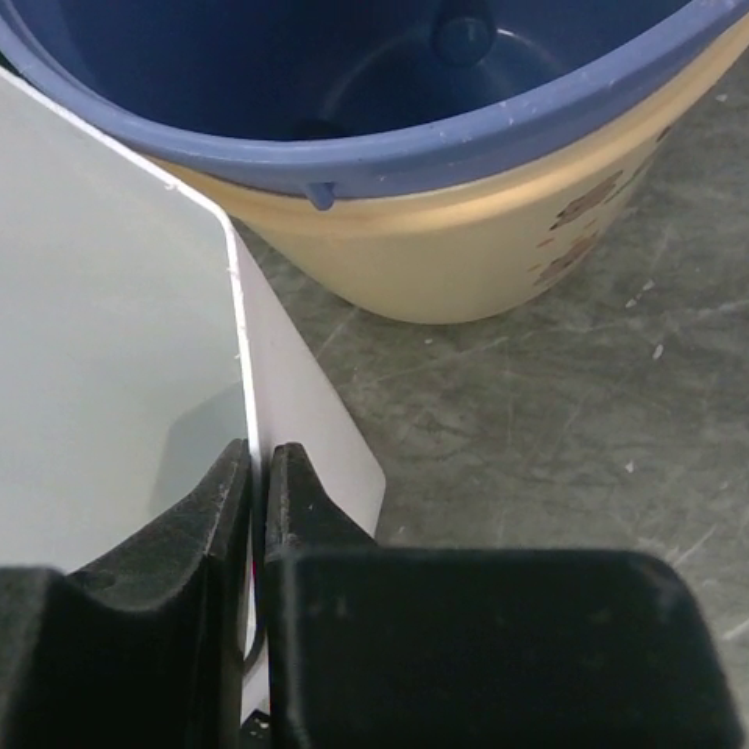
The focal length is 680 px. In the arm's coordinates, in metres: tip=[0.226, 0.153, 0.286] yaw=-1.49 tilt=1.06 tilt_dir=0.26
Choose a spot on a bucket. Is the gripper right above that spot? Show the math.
Bucket: at (328, 100)
Going straight down, the gripper lands at: (428, 470)
Gap right in the picture ≈ -0.050 m
Gap up in the picture ≈ 0.231 m
Picture right, in the arm's axes = (cos(yaw), sin(yaw)) = (cos(-1.49), sin(-1.49)) = (0.081, -0.997)
Picture up, in the arm's axes = (-sin(yaw), cos(yaw)) = (0.997, 0.081)
Move = gap right · picture right + gap up · picture up = -0.050 · (0.081, -0.997) + 0.231 · (0.997, 0.081) = (0.226, 0.069) m
Goal = tip + move = (0.226, 0.153) + (0.226, 0.069) = (0.452, 0.222) m
Distance to move = √(0.226² + 0.069²) = 0.236 m
Lined up (within 0.02 m)? 0.236 ≥ 0.02, so no
